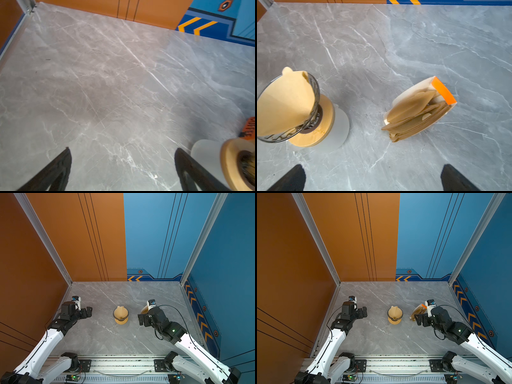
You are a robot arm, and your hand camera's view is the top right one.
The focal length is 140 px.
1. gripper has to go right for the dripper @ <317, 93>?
no
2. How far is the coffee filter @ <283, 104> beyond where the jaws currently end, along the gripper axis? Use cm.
14.6 cm
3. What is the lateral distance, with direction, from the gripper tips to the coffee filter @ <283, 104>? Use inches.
left 6.2 in
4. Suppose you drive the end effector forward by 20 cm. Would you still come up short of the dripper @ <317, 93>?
no
